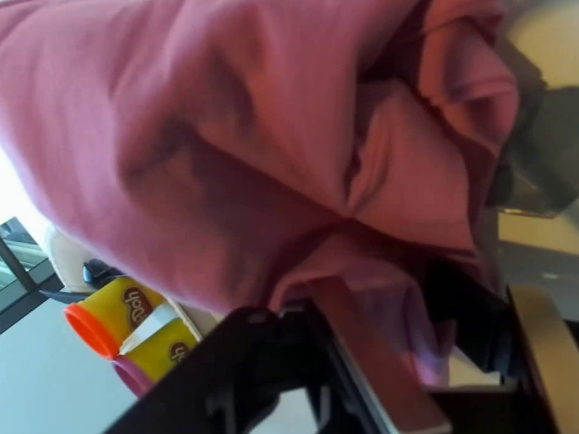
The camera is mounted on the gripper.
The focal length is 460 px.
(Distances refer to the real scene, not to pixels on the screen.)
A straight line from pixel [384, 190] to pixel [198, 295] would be 6.2 centimetres long.
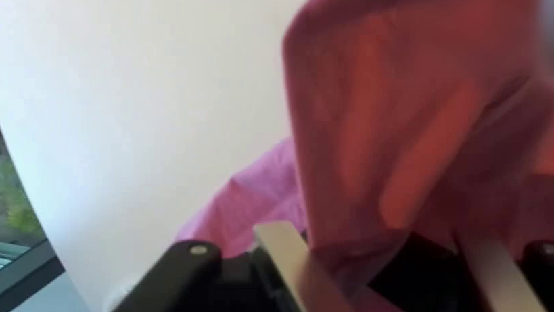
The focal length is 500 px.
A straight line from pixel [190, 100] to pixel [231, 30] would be 6.7 centimetres long.
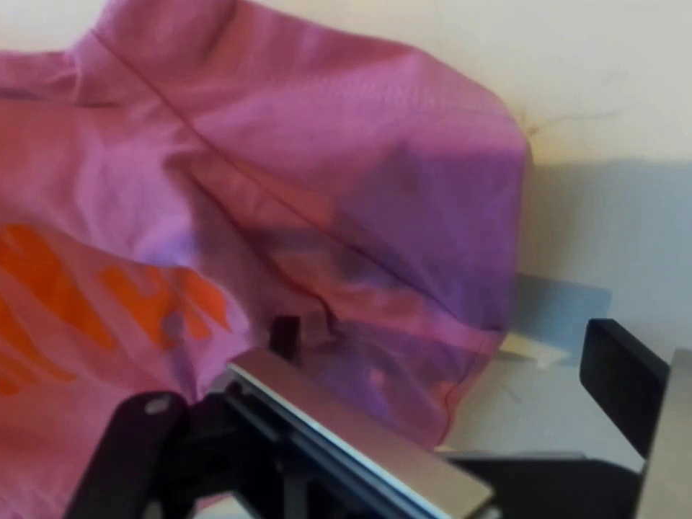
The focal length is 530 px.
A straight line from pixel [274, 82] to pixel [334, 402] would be 9.3 centimetres long.
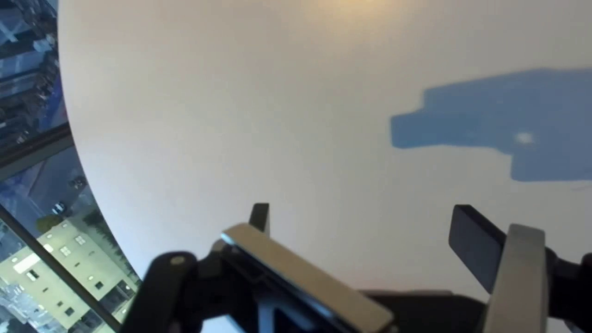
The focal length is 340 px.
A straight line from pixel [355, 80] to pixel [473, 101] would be 6.7 centimetres long.
